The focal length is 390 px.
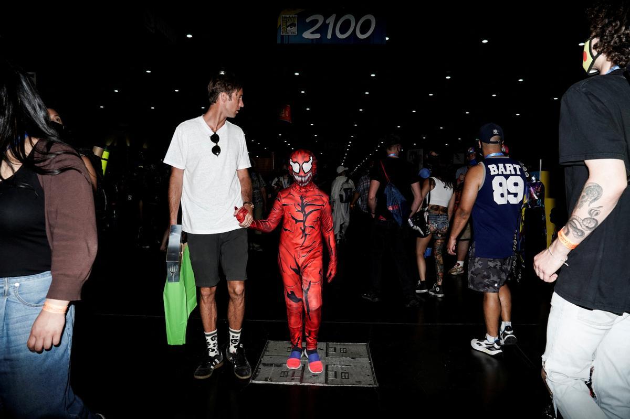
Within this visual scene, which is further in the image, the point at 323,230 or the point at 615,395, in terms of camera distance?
the point at 323,230

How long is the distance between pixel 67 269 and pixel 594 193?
2010mm

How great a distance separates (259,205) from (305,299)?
575cm

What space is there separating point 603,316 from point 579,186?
0.55 m

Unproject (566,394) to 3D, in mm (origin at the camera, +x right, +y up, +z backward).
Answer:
(1066, -784, -1654)

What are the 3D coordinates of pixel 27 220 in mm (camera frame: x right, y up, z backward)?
(-1059, -41, -1435)

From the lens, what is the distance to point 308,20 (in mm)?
6727

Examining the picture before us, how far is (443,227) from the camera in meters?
5.68

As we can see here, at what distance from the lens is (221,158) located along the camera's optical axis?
3.07 meters

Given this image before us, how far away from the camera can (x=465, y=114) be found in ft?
59.2

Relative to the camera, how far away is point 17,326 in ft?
4.85

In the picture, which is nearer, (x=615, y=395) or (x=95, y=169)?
(x=615, y=395)

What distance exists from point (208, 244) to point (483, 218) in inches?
93.6

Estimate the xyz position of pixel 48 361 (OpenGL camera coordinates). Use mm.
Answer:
(-1058, -601, -1545)

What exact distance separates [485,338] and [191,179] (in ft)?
9.86

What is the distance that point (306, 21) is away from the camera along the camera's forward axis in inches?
265

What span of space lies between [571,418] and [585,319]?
1.36 ft

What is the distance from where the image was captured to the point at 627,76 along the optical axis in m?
1.55

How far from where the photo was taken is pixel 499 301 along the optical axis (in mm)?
3531

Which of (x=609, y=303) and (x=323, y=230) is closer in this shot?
(x=609, y=303)

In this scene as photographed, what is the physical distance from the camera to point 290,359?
125 inches
